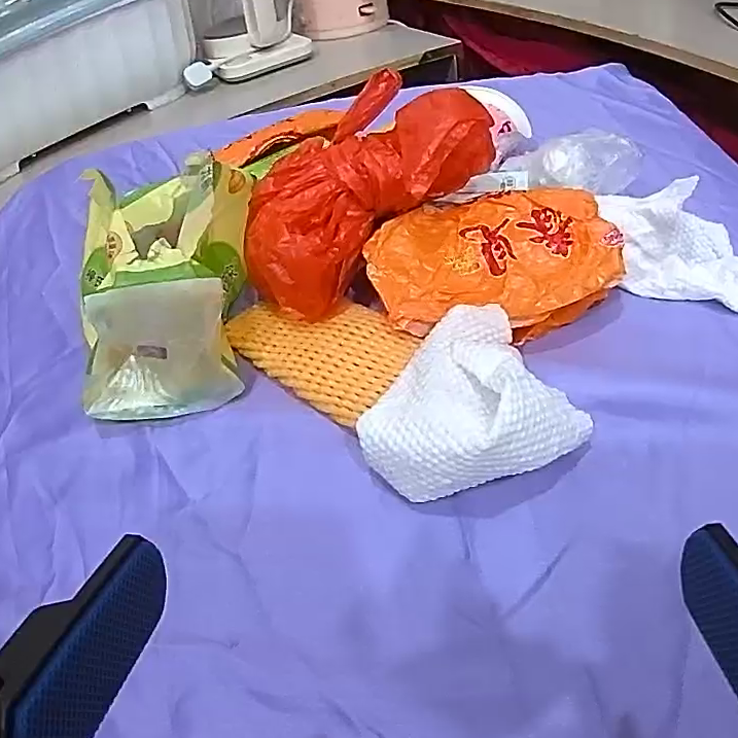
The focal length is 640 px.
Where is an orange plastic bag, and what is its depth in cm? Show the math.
Position in the image: (538, 253)
Edge pixels: (377, 290), (621, 249)
Size in the image = sqrt((621 - 377)^2 + (290 - 249)^2) = 247 px
True size: about 12.9 cm
Depth = focal length * true size / size in the image = 640 * 12.9 / 247 = 33.4 cm
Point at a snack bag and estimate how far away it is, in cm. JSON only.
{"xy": [161, 277], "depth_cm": 27.3}
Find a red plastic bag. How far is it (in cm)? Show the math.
Position in the image: (315, 211)
Edge pixels: (253, 284), (463, 90)
Size in the image = sqrt((463 - 253)^2 + (284 - 90)^2) = 286 px
True size: about 15.2 cm
Depth = focal length * true size / size in the image = 640 * 15.2 / 286 = 34.0 cm
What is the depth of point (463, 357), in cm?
26.4
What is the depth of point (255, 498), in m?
0.273
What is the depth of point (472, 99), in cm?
32.9
